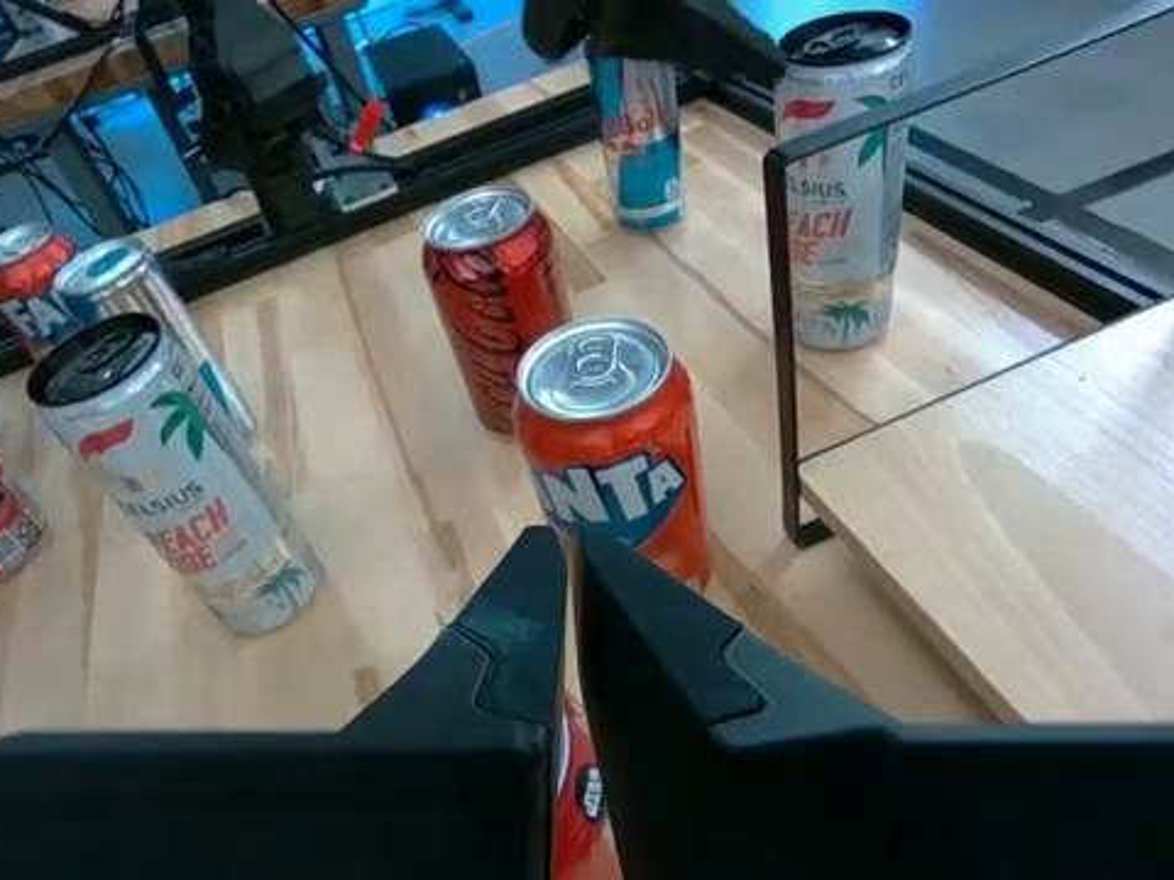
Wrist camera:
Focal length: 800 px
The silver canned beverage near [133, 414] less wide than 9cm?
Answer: yes
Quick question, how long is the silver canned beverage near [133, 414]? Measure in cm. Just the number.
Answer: 15.8
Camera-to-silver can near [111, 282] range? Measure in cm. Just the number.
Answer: 41.1
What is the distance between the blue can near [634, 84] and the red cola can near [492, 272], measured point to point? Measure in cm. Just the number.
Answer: 20.9
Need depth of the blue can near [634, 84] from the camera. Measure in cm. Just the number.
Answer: 49.0
